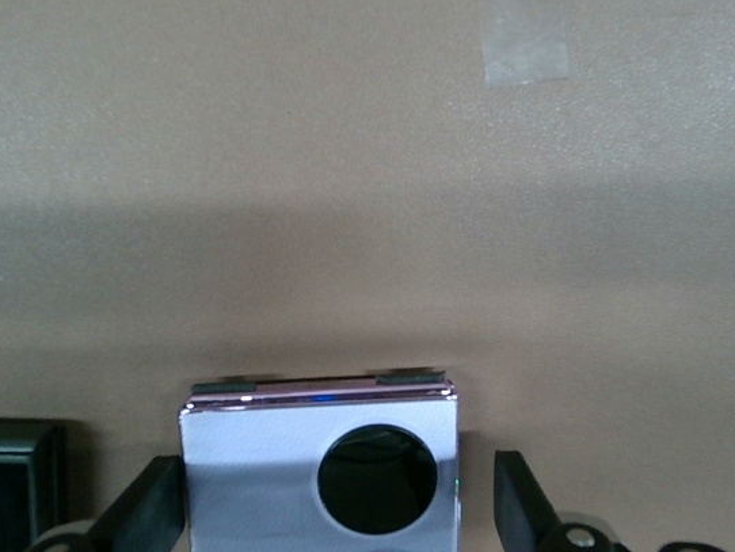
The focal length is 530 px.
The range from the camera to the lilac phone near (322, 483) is 145 mm.
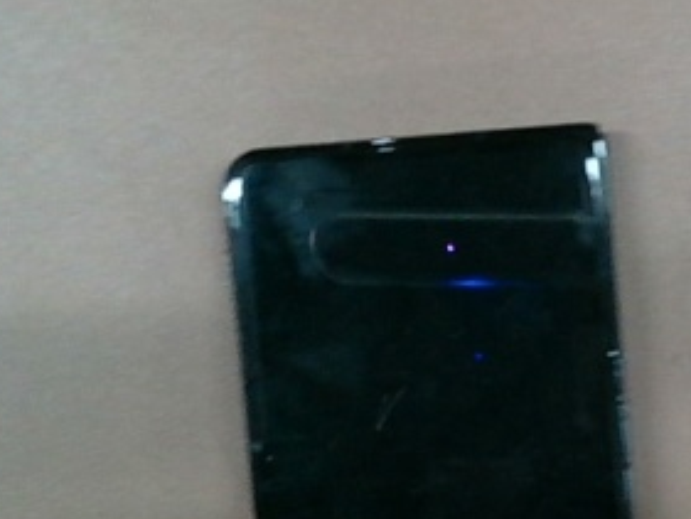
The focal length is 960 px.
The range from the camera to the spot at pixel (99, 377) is 196 mm.
